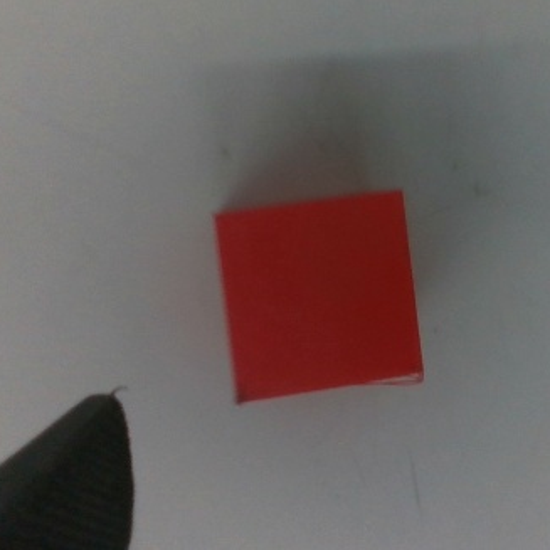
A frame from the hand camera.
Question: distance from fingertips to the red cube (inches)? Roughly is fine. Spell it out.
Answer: three inches

